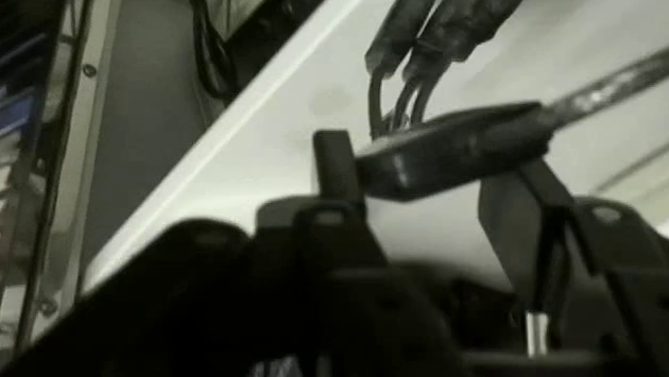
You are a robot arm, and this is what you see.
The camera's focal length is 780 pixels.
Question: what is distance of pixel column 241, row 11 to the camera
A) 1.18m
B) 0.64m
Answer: B)

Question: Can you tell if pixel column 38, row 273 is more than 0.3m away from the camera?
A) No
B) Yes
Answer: B)

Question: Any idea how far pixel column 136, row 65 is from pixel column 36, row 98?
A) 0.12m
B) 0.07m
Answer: A)

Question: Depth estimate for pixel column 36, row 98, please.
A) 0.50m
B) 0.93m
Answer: A)

